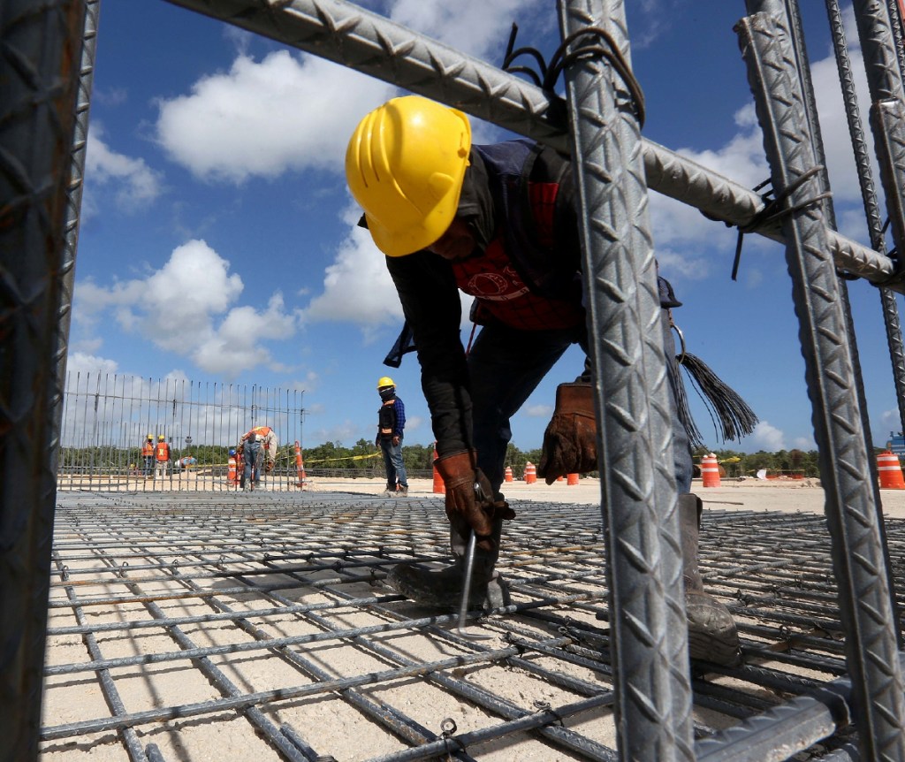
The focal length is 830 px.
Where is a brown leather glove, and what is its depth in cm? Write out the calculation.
Pixel: (470, 498)
Endpoints: (451, 455), (493, 549)
Apparent size = sqrt((493 - 451)**2 + (549 - 455)**2) = 103 px
True size ~ 19.9 cm
Depth = focal length * true size / apparent size = 830 * 19.9 / 103 = 160.4 cm
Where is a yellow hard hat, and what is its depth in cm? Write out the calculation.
Pixel: (409, 171)
Endpoints: (394, 256), (420, 97)
Apparent size = sqrt((420 - 394)**2 + (256 - 97)**2) = 161 px
True size ~ 27.7 cm
Depth = focal length * true size / apparent size = 830 * 27.7 / 161 = 142.8 cm
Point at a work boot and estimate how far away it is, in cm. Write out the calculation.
Pixel: (699, 603)
Endpoints: (680, 496), (718, 662)
Apparent size = sqrt((718 - 680)**2 + (662 - 496)**2) = 170 px
True size ~ 26.8 cm
Depth = focal length * true size / apparent size = 830 * 26.8 / 170 = 130.8 cm
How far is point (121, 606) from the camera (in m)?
1.720
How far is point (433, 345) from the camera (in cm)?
169.7
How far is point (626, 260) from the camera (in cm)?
79.6
